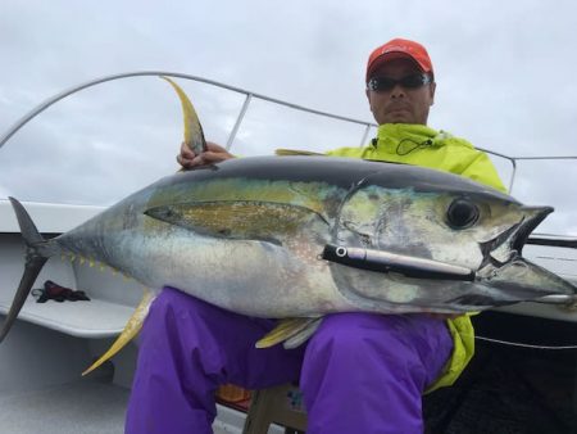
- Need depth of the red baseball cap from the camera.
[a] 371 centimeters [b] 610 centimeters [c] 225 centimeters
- c
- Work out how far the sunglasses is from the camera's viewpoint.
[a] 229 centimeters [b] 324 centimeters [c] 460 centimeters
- a
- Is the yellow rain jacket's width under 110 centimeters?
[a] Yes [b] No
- a
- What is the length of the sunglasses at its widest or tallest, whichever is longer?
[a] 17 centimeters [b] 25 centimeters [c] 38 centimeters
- a
